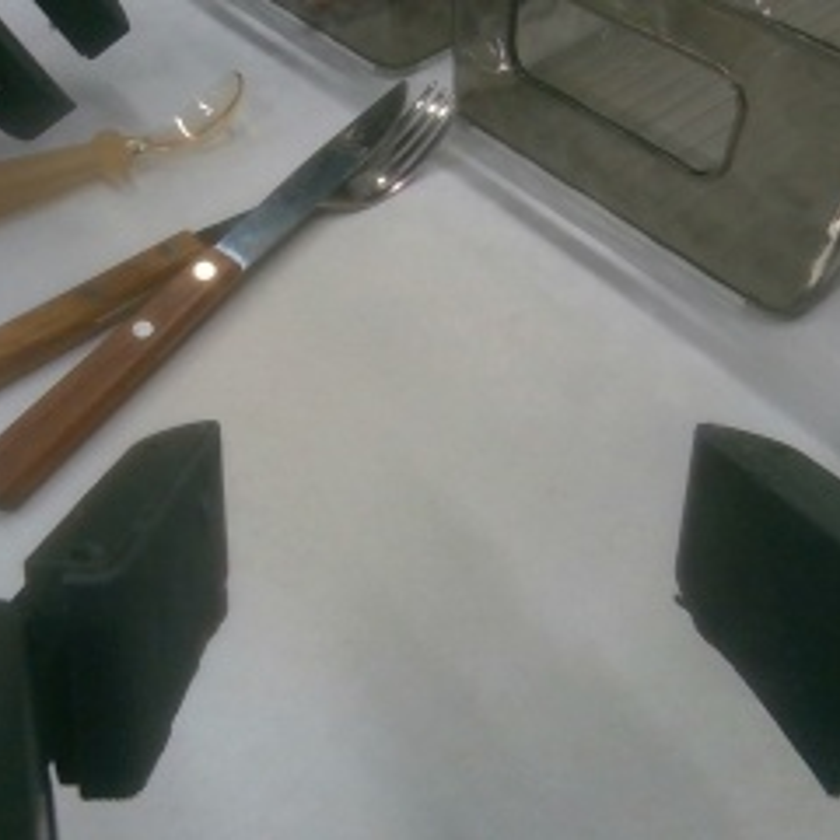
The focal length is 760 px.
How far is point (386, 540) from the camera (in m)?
0.189
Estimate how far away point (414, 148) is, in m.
0.272
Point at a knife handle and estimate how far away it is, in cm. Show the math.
Pixel: (22, 460)
Endpoints: (85, 358), (125, 398)
Apparent size = sqrt((125 - 85)^2 + (398 - 358)^2) = 57 px
Physical size: about 1.6 cm
Distance from the camera = focal length * physical size / apparent size = 760 * 1.6 / 57 = 21.3 cm
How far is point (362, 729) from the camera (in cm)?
16.3
